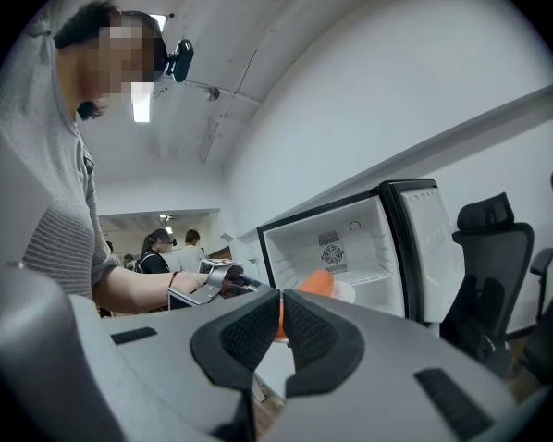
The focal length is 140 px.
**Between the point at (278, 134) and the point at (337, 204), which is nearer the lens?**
The point at (337, 204)

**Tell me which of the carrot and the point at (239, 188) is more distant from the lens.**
The point at (239, 188)

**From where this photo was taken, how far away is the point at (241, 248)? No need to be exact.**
About 2.6 m

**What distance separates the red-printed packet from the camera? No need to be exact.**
I can't see the red-printed packet here.

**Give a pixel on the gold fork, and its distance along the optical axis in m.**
I can't spot any gold fork.

